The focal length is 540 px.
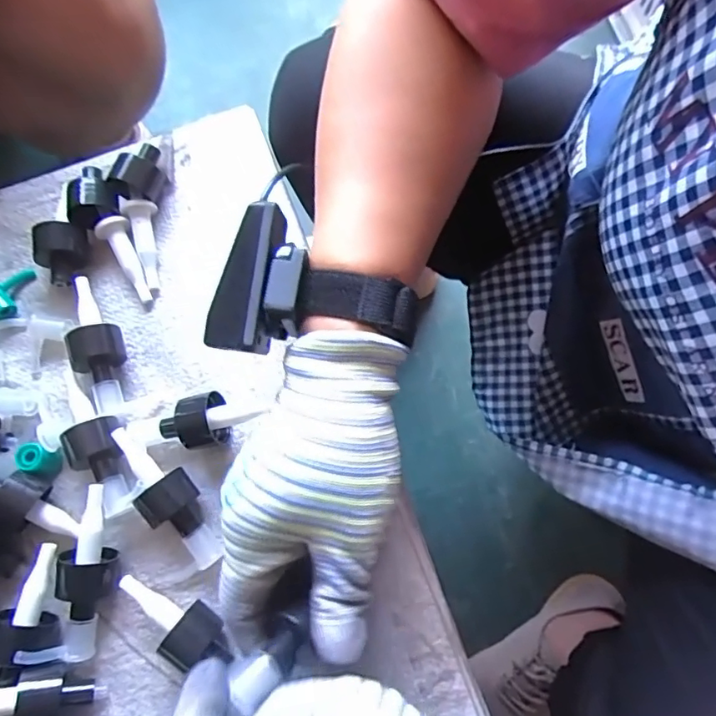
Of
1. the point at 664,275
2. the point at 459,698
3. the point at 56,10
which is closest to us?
the point at 664,275

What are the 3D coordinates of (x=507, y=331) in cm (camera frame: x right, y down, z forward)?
(11.1, -1.9, 40.1)

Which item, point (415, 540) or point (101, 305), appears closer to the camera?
point (415, 540)

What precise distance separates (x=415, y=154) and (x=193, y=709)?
241 millimetres

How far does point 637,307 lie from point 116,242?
0.976ft

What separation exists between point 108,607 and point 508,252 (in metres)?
0.343

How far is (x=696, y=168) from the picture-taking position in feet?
0.596

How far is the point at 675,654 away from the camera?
300 millimetres

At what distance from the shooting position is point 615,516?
1.121ft

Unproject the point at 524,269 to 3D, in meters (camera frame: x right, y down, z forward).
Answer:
(0.119, -0.064, 0.388)

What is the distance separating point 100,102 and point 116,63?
0.134 feet

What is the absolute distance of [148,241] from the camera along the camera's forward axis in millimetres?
348

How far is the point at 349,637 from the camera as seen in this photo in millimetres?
237

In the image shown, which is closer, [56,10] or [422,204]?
[422,204]

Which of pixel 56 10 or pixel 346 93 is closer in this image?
pixel 346 93

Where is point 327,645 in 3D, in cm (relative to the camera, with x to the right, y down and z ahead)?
(-1.3, 12.5, 23.6)

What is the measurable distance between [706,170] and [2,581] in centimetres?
38.0

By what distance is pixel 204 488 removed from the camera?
1.033 ft

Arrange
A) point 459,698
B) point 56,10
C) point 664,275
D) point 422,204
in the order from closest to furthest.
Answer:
point 664,275 → point 422,204 → point 459,698 → point 56,10

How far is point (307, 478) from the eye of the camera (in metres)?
0.229

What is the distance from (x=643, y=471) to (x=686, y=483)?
2.3cm

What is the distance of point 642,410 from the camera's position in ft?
1.156

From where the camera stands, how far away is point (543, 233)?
38.6cm
